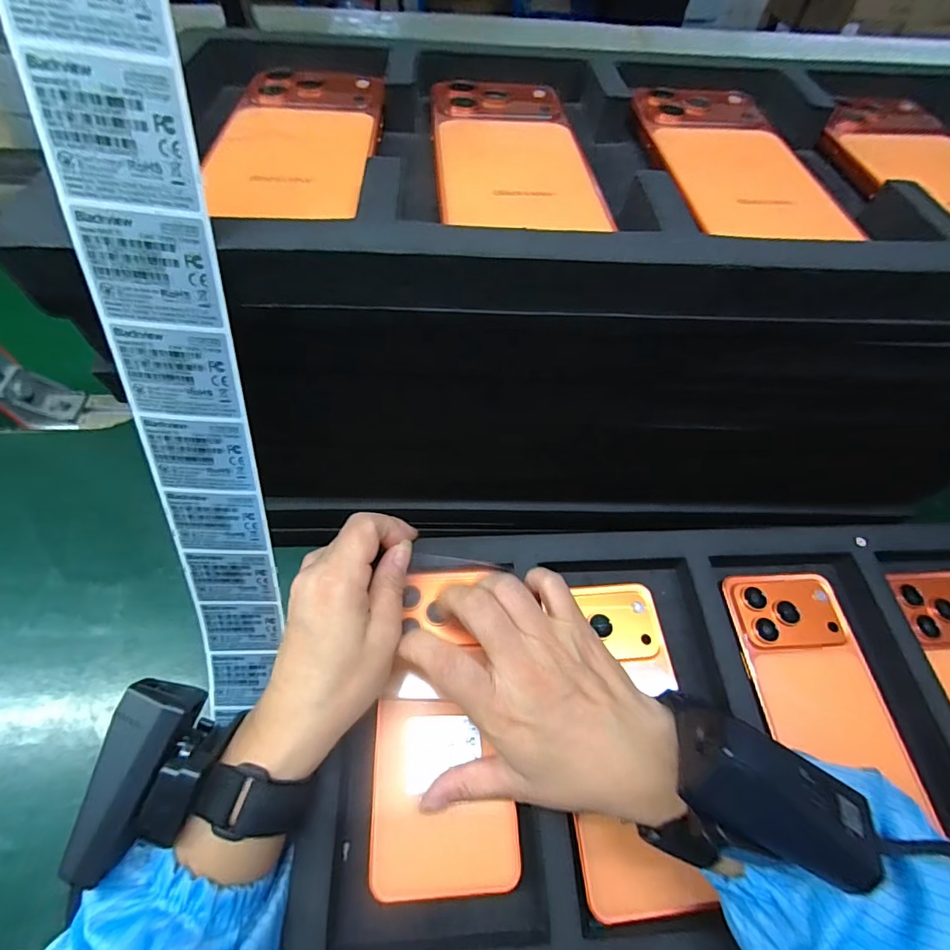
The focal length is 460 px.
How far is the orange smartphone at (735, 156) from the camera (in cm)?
23.3
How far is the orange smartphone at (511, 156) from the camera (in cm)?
22.8
